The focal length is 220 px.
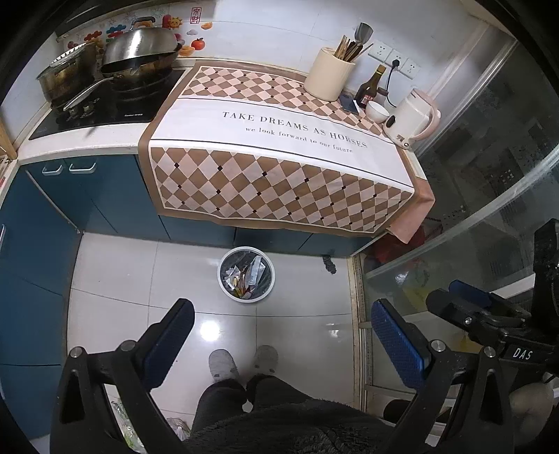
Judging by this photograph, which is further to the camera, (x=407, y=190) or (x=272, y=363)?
(x=272, y=363)

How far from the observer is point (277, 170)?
1.862 ft

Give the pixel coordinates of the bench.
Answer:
(105, 140)

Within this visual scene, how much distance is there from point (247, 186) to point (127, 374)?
600 mm

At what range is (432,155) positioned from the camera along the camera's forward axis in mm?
824

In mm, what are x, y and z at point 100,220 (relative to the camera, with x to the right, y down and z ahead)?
(-949, -86, 820)

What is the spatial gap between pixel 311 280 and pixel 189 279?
28.28 inches

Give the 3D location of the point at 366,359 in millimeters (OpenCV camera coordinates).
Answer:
(531, 775, 1113)

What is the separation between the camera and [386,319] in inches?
3.82

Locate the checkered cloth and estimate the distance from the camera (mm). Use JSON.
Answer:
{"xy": [280, 164], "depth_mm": 551}

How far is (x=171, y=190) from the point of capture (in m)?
0.60

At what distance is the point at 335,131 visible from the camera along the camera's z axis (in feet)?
2.17

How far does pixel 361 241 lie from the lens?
1.10 m

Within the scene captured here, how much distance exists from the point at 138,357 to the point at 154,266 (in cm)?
119.7

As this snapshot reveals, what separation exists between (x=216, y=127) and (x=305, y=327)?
3.575ft

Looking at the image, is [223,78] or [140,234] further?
[140,234]

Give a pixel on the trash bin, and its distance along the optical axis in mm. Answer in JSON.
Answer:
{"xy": [246, 274], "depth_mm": 966}

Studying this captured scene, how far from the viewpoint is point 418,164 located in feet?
2.48

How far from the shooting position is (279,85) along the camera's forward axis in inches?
28.53

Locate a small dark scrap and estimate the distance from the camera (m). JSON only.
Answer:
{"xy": [328, 264], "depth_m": 1.350}

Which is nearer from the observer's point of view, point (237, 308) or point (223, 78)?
point (223, 78)
